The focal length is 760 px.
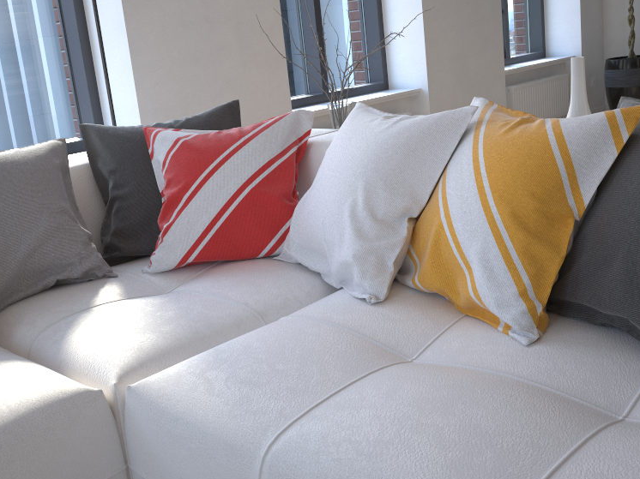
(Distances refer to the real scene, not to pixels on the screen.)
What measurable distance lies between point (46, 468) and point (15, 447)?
0.07m

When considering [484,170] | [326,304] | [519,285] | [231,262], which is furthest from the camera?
[231,262]

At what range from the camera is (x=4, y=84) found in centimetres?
355

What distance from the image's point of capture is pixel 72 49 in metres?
3.74

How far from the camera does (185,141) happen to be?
87.5 inches

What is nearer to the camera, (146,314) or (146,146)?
(146,314)

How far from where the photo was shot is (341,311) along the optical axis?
1.69 m

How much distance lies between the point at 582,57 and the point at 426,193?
693mm

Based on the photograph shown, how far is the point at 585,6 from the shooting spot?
22.0 feet

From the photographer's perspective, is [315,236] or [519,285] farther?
[315,236]

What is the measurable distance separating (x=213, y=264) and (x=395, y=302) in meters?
0.67

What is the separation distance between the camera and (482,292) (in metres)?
1.52

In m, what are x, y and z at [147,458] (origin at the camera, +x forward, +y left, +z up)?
(1.47, 0.33, -0.42)

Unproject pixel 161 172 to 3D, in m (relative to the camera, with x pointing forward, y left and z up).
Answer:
(2.28, 0.48, 0.20)

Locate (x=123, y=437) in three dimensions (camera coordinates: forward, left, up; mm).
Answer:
(1536, 396, -398)

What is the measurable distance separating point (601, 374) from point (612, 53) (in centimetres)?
640

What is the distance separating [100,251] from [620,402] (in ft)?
5.40

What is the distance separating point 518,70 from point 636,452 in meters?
5.46

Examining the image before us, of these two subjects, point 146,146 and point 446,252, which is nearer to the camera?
point 446,252

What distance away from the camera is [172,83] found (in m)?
3.69

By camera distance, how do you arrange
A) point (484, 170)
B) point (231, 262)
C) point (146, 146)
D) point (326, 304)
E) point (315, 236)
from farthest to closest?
point (146, 146) > point (231, 262) > point (315, 236) > point (326, 304) > point (484, 170)

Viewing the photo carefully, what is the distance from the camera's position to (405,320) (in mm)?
1621

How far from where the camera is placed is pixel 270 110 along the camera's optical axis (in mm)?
4168
